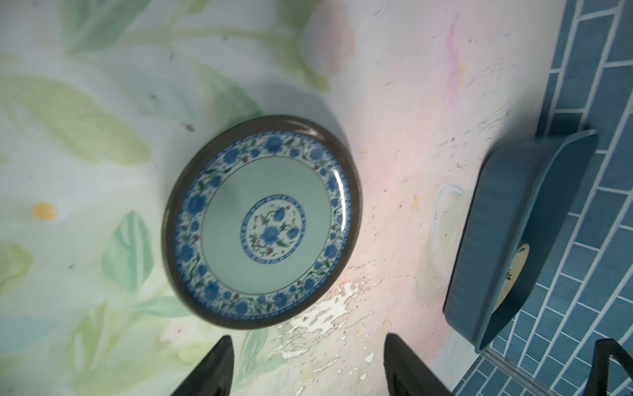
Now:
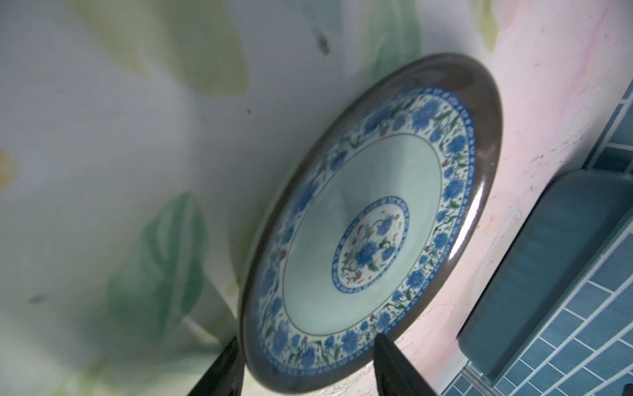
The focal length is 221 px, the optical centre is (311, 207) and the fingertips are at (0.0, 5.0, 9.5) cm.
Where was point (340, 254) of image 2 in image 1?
[245, 236]
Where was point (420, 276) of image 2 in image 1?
[334, 249]
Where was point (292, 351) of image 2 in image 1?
[225, 302]
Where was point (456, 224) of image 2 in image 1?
[348, 206]
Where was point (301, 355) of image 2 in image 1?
[234, 305]
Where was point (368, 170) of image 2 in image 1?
[245, 182]
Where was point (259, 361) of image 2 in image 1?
[191, 301]
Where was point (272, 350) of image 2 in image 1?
[203, 297]
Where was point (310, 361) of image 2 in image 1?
[243, 310]
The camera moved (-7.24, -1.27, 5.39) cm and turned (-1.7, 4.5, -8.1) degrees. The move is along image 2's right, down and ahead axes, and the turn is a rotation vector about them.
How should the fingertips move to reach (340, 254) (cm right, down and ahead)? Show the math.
Match in image 1: (245, 236)
Lens distortion: small
Corrected for the turn = (245, 236) rotated by (1.7, -4.5, 8.1) degrees = (223, 219)
Shift in x = 223 - 340 = -117 px
Pixels from centre = 223 - 311 = -88 px
Depth = (focal length * move right - pixels from centre * move ahead) / shift = (221 * (-7.24) - (-88) * 5.39) / (-117) = (-1600.04 - (-474.32)) / (-117) = -1125.72 / (-117) = 9.6 cm
Right of the camera: about 1.3 cm
Down from the camera: about 1.9 cm
Offset = (right, down, depth) - fingertips = (1.3, 1.9, 9.6) - (0.0, 5.0, 9.5) = (1.3, -3.1, 0.1) cm
Between the fingers? no
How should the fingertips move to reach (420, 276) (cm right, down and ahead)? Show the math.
Match in image 1: (334, 249)
Lens distortion: small
Corrected for the turn = (334, 249) rotated by (1.7, -4.5, 8.1) degrees = (311, 244)
Shift in x = 311 - 420 = -109 px
Pixels from centre = 311 - 311 = 0 px
Depth = (focal length * move right - pixels from centre * move ahead) / shift = (221 * (-7.24) - 0 * 5.39) / (-109) = (-1600.04 - 0) / (-109) = -1600.04 / (-109) = 14.7 cm
Right of the camera: about 7.3 cm
Down from the camera: about 4.3 cm
Offset = (right, down, depth) - fingertips = (7.3, 4.3, 14.7) - (0.0, 5.0, 9.5) = (7.3, -0.7, 5.2) cm
Between the fingers? no
